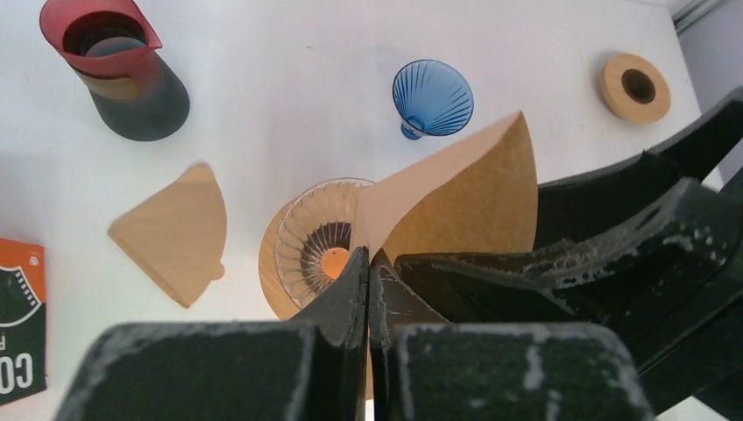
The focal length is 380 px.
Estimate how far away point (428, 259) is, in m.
0.147
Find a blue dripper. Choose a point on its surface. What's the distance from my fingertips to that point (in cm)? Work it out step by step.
Where the fingertips would meet: pixel (369, 257), depth ≈ 14.9 cm
Blue dripper: pixel (433, 92), depth ≈ 45.2 cm
Forward = object depth − fingertip depth = 45.2 − 14.9 = 30.3 cm
Right of the fingertips ≈ 7.4 cm
Down from the fingertips ≈ -16.2 cm
Straight-line distance = √(forward² + right² + down²) = √(30.3² + 7.4² + (-16.2)²) = 35.1 cm
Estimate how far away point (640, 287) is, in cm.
9.0
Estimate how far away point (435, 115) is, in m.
0.466
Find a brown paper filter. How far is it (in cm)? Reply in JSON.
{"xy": [456, 189], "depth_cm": 14.2}
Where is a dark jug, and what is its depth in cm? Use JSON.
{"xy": [114, 66], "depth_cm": 31.1}
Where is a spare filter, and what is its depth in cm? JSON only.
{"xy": [175, 231], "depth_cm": 39.5}
